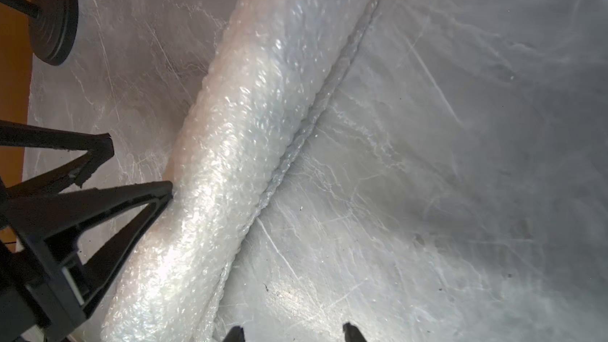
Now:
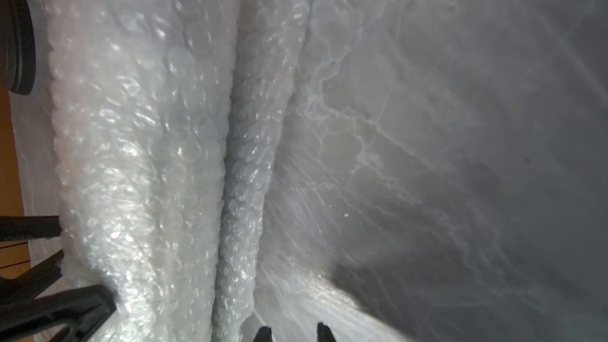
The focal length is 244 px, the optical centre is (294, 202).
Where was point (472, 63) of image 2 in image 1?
[378, 55]
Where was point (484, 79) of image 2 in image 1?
[382, 63]
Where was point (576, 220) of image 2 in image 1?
[417, 126]
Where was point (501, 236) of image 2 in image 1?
[389, 137]
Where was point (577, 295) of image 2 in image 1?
[418, 161]
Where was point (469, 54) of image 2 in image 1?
[377, 51]
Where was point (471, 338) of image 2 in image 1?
[376, 194]
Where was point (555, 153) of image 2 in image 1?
[409, 96]
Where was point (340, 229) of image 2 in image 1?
[312, 145]
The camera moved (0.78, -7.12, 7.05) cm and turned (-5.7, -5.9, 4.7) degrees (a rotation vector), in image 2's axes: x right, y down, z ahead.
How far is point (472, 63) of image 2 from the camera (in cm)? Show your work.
In image 1: (378, 55)
Lens distortion: small, but non-square pixels can throw off triangulation
Depth by eye ≈ 7.7 cm
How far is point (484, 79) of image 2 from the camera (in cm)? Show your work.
In image 1: (382, 63)
Lens distortion: small, but non-square pixels can throw off triangulation
Depth by eye ≈ 7.6 cm
